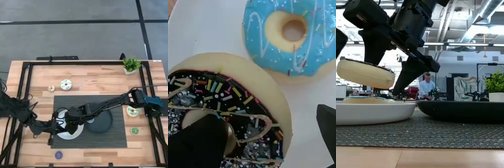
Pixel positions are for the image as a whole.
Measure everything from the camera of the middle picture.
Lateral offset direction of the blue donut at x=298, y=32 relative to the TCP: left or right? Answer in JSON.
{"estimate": "right"}
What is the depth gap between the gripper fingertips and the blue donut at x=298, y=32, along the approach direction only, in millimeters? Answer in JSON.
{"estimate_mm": 27}
